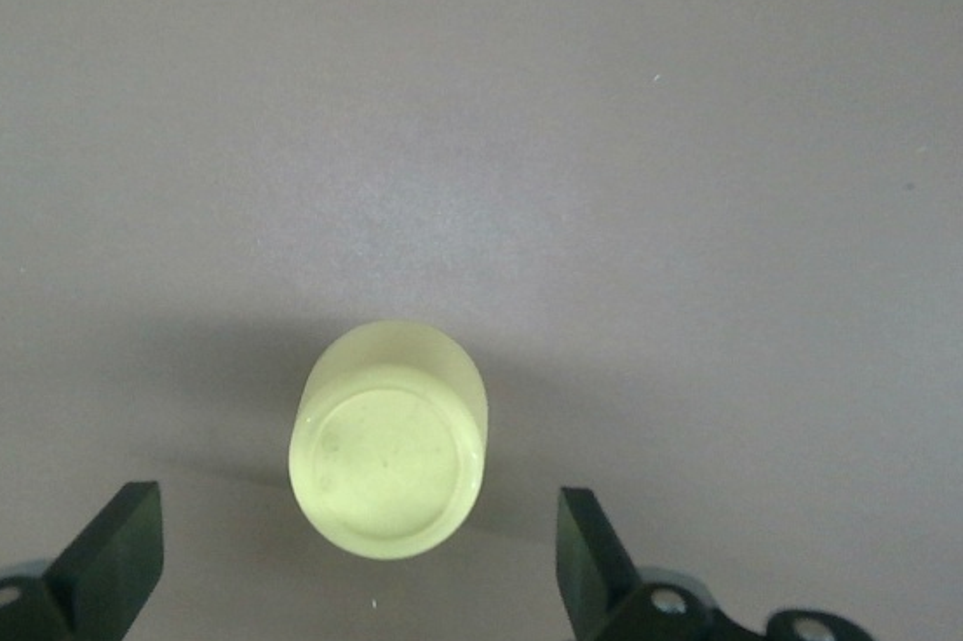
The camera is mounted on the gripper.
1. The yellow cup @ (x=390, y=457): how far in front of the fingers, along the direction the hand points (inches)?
1 inch
